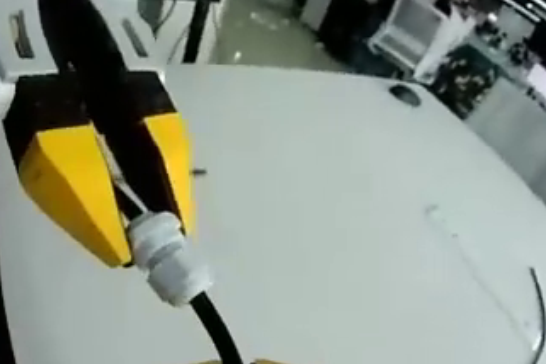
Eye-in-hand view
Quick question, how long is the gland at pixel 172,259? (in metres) 0.03 metres
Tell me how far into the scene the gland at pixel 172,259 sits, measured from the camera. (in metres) 0.11 metres
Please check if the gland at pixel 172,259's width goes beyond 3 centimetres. no
